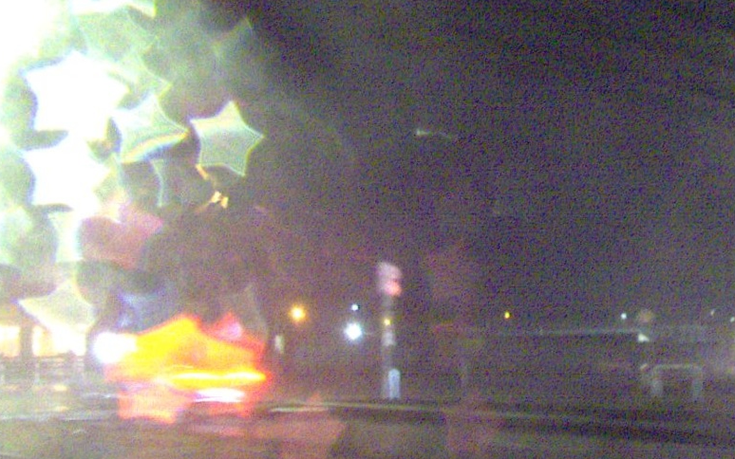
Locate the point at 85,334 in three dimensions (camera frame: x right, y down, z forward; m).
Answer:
(-14.54, 5.47, 51.99)

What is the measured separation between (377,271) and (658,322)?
34.8 ft

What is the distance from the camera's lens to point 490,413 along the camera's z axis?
10.4m

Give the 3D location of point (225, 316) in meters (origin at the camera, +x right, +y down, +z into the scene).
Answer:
(-7.77, 4.82, 54.41)

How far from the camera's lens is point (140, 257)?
50958mm

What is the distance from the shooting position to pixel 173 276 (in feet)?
167

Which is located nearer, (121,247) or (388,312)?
(388,312)

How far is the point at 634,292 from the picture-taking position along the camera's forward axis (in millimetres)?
29125

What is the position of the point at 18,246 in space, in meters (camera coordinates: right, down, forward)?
(-18.65, 1.04, 54.86)

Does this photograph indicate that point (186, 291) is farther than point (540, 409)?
Yes

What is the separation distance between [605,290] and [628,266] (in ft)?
3.42

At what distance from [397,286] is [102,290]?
31.4 m

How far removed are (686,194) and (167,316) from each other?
30.0 meters

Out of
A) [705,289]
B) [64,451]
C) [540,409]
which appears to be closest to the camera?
[540,409]

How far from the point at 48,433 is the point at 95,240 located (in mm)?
36084

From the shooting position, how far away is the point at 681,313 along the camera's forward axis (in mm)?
28551

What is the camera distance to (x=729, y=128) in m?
14.5

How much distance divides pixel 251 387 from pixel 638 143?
53.4ft

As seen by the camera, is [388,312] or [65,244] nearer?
[388,312]

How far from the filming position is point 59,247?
53537 millimetres

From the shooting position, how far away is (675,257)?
28.9m

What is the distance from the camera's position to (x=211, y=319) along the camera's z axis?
5336 cm

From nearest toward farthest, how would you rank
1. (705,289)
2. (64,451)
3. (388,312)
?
(64,451)
(388,312)
(705,289)
